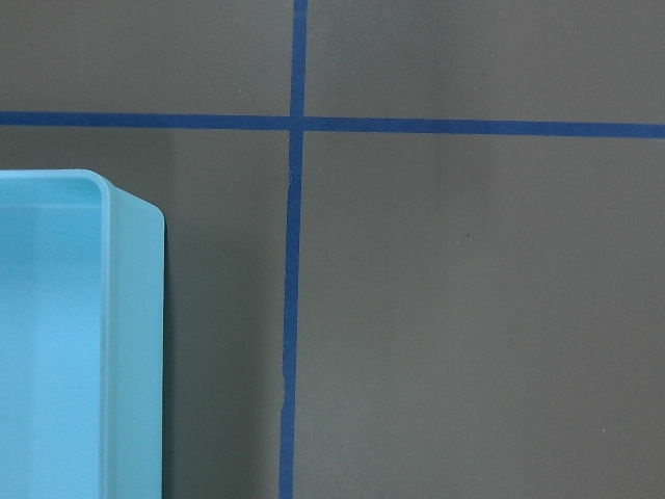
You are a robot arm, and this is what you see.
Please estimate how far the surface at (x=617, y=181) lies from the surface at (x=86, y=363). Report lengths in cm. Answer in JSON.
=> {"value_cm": 41.8}
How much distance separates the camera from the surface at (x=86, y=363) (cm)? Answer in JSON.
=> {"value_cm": 35.5}
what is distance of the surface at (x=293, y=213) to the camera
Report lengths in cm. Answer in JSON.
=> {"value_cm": 35.9}
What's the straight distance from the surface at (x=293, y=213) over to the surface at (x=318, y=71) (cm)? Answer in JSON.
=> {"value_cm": 10.8}
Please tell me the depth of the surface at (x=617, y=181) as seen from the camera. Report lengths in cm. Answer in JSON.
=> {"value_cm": 35.8}
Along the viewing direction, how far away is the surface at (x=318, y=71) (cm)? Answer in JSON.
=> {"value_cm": 35.9}
